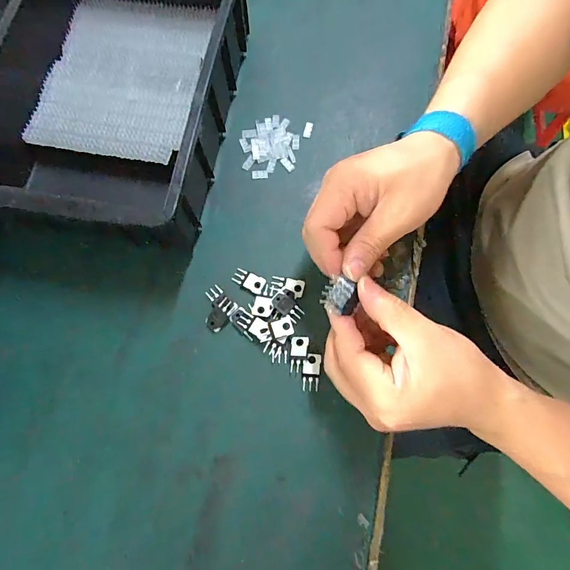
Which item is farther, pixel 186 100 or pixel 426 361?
pixel 186 100

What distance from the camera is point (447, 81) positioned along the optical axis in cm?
29.6

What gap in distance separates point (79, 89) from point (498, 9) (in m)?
0.389

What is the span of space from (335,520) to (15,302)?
335 millimetres

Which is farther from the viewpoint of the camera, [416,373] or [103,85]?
[103,85]

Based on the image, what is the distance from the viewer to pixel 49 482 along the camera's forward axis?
12.50 inches

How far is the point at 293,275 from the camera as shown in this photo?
338 millimetres

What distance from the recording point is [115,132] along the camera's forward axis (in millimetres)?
353

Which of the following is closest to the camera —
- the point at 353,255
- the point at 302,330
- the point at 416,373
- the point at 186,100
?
the point at 416,373

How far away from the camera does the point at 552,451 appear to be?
0.242 meters

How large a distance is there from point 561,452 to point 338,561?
17.7 centimetres

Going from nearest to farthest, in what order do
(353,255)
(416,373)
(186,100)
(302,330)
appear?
(416,373), (353,255), (302,330), (186,100)

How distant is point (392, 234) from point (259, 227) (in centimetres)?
14.3

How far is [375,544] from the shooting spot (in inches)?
11.02

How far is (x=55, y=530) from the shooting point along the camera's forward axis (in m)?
0.303

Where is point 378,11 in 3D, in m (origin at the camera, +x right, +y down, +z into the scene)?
(0.241, -0.706, 0.947)

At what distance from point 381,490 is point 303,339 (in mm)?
133

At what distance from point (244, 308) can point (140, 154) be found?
0.178m

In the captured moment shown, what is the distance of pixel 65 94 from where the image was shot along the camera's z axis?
367 millimetres

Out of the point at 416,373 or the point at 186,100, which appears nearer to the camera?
the point at 416,373

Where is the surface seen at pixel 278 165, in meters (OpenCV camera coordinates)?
(-0.007, -0.121, 0.373)

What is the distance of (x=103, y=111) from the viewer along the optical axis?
1.185 ft

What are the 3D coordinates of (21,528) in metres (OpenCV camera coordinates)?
(-0.220, 0.203, 0.307)
